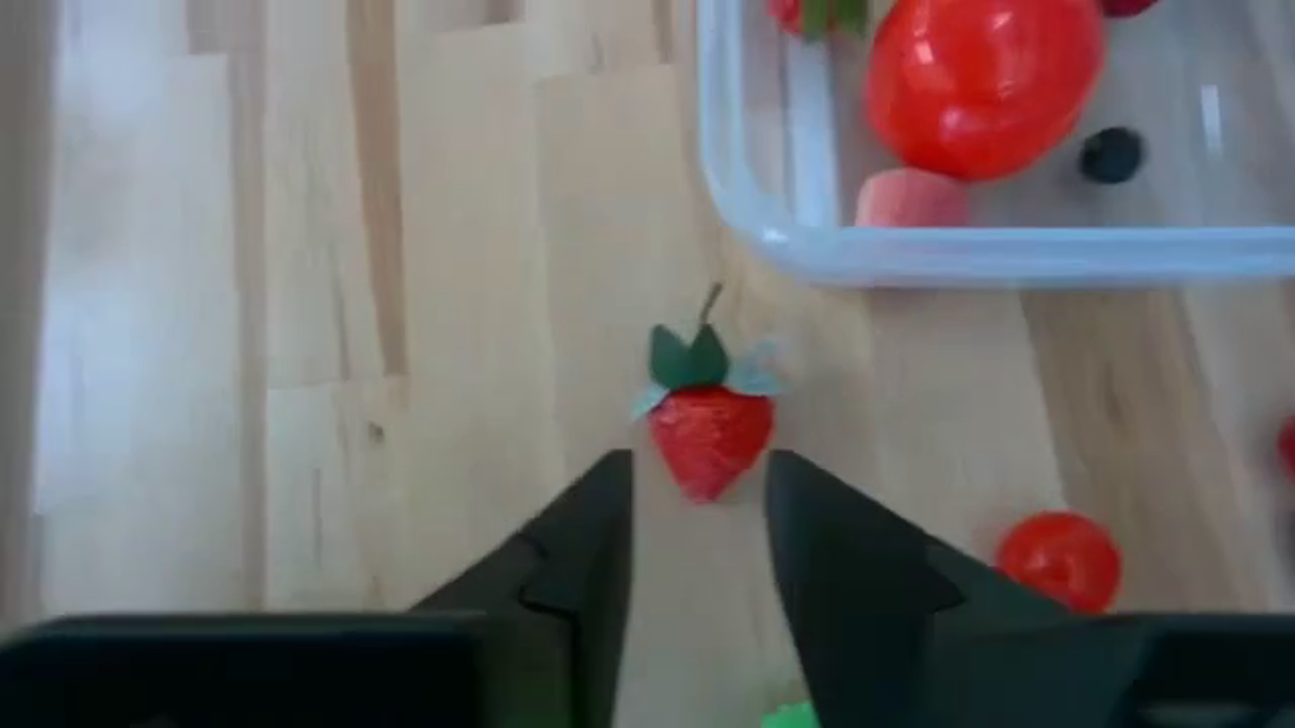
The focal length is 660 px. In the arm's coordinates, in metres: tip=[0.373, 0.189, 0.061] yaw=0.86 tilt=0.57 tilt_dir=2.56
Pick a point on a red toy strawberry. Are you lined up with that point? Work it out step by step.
Red toy strawberry: at (709, 405)
Going straight down, the gripper lands at: (713, 493)
Error right in the picture ~ -0.001 m
Error up in the picture ~ 0.021 m
Picture right, in the arm's axes = (cos(yaw), sin(yaw)) = (cos(0.86), sin(0.86)) = (0.652, 0.758)
Picture up, in the arm's axes = (-sin(yaw), cos(yaw)) = (-0.758, 0.652)
Move = error right * picture right + error up * picture up = -0.001 * (0.652, 0.758) + 0.021 * (-0.758, 0.652) = (-0.017, 0.013) m
Target = tip + move = (0.373, 0.189) + (-0.017, 0.013) = (0.356, 0.202) m
Distance to move = sqrt((-0.017)**2 + 0.013**2) = 0.021 m
Lined up (within 0.02 m)? 0.021 >= 0.02, so no
